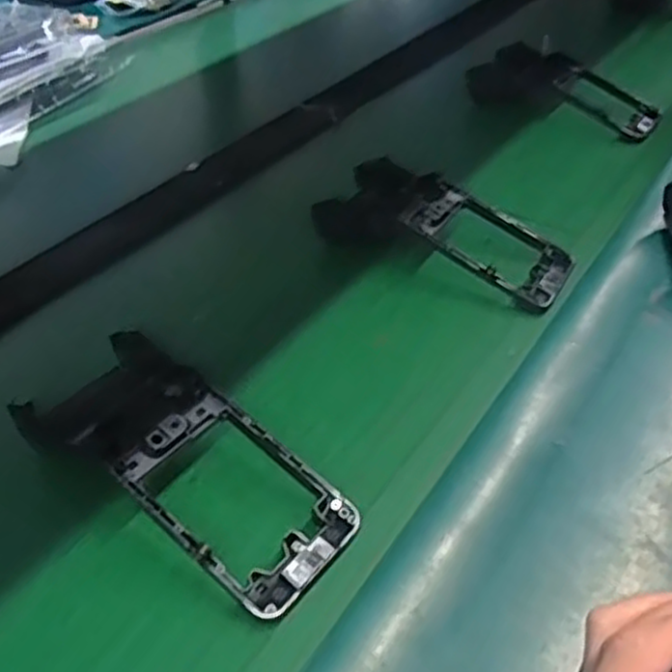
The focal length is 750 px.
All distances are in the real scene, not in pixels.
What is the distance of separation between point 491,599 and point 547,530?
0.162ft

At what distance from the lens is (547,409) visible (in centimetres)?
41.4

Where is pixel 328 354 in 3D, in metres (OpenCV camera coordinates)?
(-0.005, 0.012, 0.488)

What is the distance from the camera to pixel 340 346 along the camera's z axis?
0.493 m

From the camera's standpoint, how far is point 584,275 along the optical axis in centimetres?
51.8

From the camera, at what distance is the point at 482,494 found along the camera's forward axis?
1.225 ft

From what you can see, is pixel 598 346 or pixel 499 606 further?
pixel 598 346

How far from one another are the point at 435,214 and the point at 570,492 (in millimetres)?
238

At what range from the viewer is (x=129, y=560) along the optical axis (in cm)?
35.1

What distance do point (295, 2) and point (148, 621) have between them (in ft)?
3.401

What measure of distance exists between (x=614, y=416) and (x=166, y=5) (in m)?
0.844

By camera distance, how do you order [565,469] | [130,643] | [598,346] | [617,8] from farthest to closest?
[617,8], [598,346], [565,469], [130,643]

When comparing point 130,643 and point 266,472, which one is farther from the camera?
point 266,472

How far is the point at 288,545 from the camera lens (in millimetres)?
351

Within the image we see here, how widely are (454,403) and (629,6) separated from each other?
810mm

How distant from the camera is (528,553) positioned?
1.143 ft

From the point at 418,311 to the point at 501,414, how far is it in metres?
0.117

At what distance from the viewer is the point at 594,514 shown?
366 millimetres

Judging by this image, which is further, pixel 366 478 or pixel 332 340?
pixel 332 340

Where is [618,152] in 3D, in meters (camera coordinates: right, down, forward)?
(0.260, -0.169, 0.693)

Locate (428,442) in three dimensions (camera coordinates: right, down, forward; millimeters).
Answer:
(51, 59, 412)

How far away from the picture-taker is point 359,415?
1.457 feet

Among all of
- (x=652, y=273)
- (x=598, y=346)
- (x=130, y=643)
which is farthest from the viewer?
(x=652, y=273)
